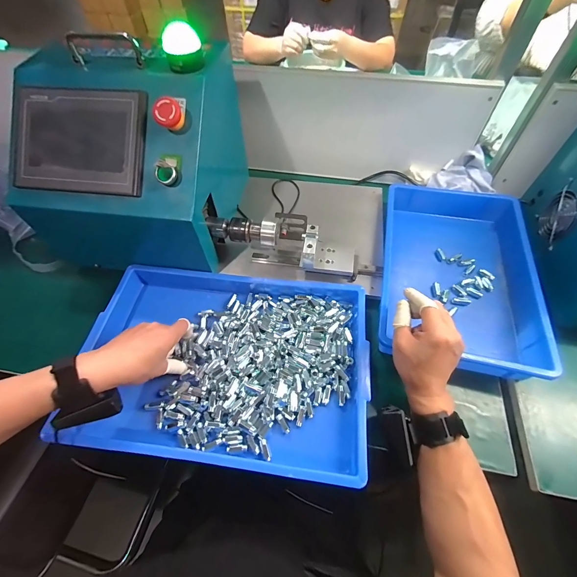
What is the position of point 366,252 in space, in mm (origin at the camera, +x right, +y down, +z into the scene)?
(148, -68, 575)

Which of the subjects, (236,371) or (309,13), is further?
(309,13)

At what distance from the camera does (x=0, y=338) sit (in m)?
0.69

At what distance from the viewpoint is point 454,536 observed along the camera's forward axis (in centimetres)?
34.4

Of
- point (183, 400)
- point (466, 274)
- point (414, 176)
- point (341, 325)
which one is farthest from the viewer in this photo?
point (414, 176)

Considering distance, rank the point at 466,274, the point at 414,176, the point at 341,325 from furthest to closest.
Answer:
the point at 414,176 → the point at 466,274 → the point at 341,325

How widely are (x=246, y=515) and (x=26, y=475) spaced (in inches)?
15.22

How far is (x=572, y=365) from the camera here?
1.530 ft

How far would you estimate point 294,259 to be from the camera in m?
0.56

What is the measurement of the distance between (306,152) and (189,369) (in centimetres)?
55.1

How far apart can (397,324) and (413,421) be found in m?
0.13

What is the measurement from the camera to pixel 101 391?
1.186ft

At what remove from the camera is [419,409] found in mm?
382

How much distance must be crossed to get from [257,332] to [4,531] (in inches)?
20.18

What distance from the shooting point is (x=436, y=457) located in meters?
0.37

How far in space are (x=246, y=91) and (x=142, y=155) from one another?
0.28 metres

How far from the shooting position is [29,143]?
442 millimetres

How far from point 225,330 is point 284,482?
0.996 feet

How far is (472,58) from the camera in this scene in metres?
0.83

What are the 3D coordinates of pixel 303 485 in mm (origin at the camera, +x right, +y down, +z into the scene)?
(28, 354, 540)

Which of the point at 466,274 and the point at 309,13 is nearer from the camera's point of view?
the point at 466,274

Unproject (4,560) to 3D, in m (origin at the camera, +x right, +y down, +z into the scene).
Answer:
(-0.477, 0.457, 0.505)

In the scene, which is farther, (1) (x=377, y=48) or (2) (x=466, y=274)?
(1) (x=377, y=48)
